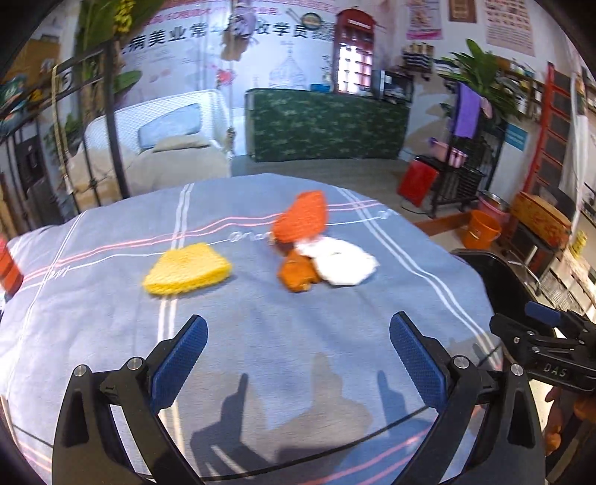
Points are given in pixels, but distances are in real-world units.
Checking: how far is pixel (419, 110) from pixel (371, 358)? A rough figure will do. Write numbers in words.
two hundred ninety-nine centimetres

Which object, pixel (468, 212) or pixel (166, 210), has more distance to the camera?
pixel (468, 212)

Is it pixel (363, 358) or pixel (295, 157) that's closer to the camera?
pixel (363, 358)

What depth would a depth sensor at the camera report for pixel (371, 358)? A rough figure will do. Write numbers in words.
seventeen centimetres

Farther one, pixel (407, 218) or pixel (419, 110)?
pixel (419, 110)

